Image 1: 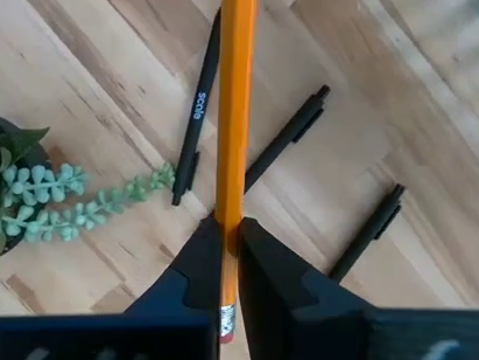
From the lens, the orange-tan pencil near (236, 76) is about 3.5 inches away.
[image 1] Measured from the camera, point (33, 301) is 11.9 inches away.
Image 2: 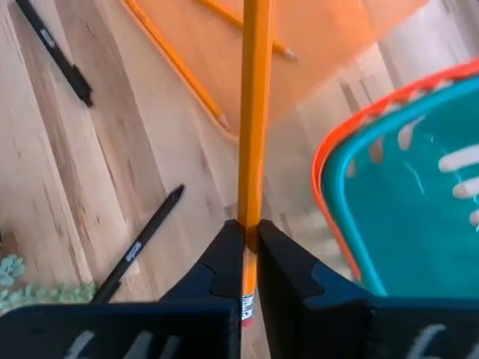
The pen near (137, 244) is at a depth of 10.8 inches.
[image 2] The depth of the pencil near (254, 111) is 3.5 inches.
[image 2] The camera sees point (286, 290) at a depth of 2.7 inches.
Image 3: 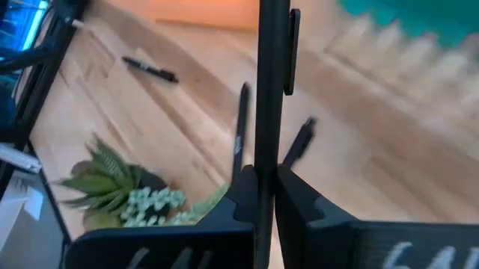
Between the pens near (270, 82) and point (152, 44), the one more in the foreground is the pens near (270, 82).
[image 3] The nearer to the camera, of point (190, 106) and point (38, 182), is point (190, 106).
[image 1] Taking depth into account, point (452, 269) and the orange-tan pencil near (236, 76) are 10.5 inches apart.
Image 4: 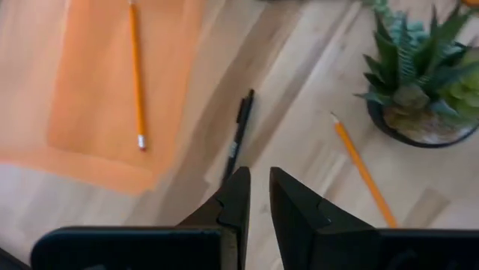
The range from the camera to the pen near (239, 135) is 11.5 inches.
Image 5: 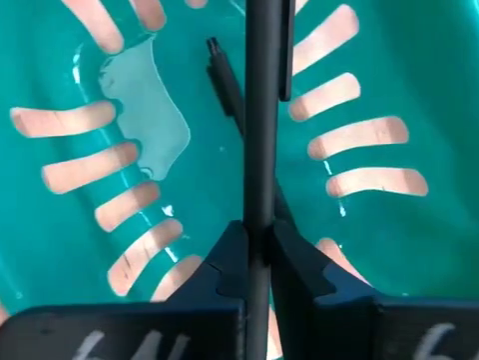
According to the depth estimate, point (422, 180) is 5.8 inches from the camera.
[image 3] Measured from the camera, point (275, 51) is 3.3 inches away.
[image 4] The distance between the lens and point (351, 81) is 11.3 inches.
